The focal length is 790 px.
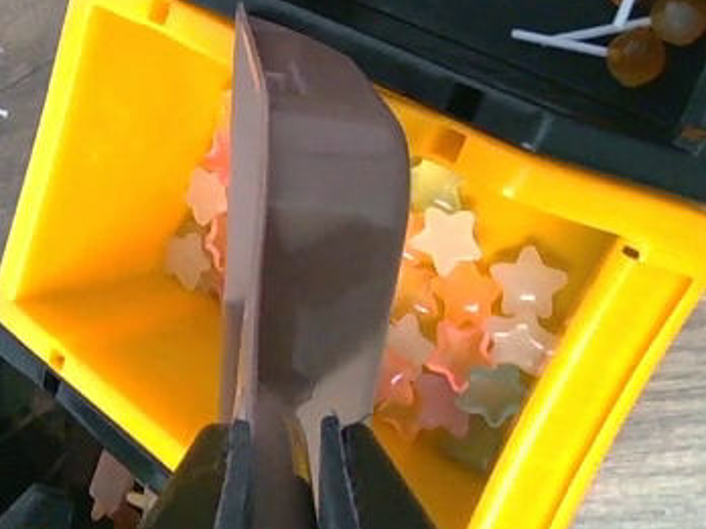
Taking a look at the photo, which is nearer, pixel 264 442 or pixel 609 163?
pixel 264 442

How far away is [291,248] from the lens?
0.106 meters

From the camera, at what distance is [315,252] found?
10.7 cm

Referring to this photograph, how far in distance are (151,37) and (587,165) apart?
13.6 centimetres

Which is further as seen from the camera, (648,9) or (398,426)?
(398,426)

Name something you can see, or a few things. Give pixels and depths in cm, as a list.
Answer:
- scoop (317, 187): 10.6 cm
- orange bin (104, 288): 27.5 cm
- candies (459, 288): 25.2 cm

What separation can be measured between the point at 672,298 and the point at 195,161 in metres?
0.167

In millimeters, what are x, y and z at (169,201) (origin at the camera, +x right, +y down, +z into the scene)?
(-68, -23, 287)

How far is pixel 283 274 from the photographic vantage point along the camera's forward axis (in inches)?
4.17

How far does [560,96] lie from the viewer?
0.736 feet

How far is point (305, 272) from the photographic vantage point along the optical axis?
0.351 ft

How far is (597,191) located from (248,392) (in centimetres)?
10.0

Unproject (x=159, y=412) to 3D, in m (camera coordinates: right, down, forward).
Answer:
(-0.056, 0.042, 0.228)

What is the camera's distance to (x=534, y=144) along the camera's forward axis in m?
0.162

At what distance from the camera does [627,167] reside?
17.0 centimetres

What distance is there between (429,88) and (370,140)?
6.5 centimetres

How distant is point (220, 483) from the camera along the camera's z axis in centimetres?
7.8

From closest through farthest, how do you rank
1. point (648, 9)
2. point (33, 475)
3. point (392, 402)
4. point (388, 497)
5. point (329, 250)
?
point (388, 497)
point (329, 250)
point (648, 9)
point (392, 402)
point (33, 475)
